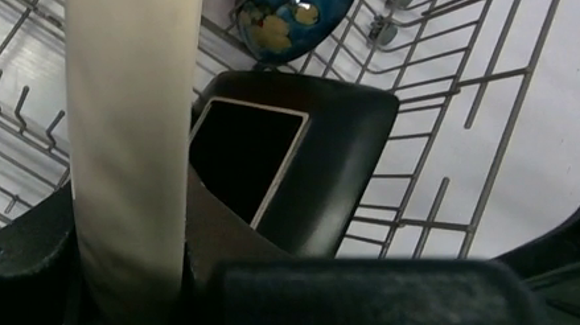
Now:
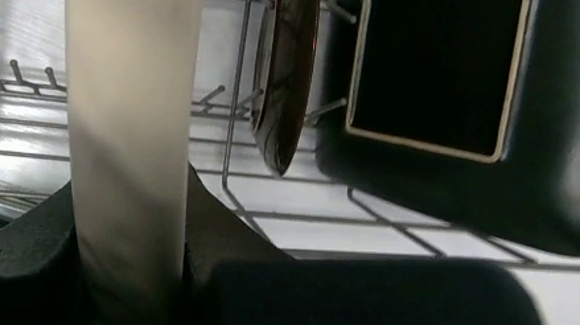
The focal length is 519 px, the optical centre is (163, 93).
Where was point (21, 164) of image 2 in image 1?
out of view
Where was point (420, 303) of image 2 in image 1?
on the gripper
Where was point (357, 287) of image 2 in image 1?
on the gripper
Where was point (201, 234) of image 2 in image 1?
on the gripper
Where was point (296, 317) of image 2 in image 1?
on the gripper
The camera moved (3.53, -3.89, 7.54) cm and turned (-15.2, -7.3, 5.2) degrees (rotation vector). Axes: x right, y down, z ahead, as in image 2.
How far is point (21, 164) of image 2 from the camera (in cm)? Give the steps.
In image 1: out of view, so can't triangulate
Depth by eye ≈ 43.8 cm
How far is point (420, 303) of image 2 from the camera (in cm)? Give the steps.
In image 1: it moves with the camera, so can't triangulate
Depth by eye ≈ 3.2 cm
